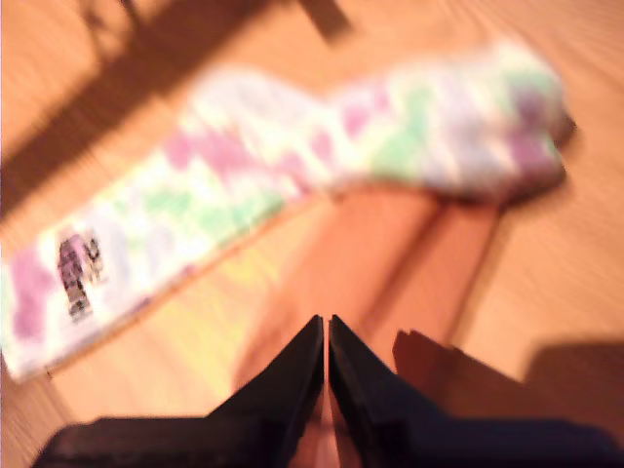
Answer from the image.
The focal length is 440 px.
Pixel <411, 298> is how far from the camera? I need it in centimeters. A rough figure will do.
I'd say 19 cm.
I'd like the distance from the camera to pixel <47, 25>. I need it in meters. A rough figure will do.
It's about 0.35 m away.
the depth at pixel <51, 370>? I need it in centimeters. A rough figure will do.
Roughly 24 cm from the viewpoint.
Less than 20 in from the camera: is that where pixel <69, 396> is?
yes
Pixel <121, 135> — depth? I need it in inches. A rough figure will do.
It's roughly 11 in from the lens.
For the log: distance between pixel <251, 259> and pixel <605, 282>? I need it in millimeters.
Approximately 152 mm.
